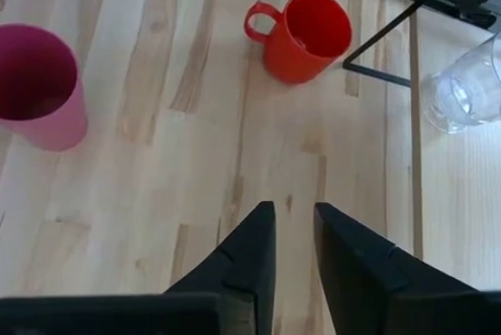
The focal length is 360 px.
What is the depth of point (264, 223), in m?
0.087
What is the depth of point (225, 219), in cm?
41.4
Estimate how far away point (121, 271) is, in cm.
36.6
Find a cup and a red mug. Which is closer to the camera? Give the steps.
Cup: pixel (19, 80), depth ≈ 31.6 cm
Red mug: pixel (310, 32), depth ≈ 46.2 cm
Compare the depths: 31.6 < 46.2
Answer: cup
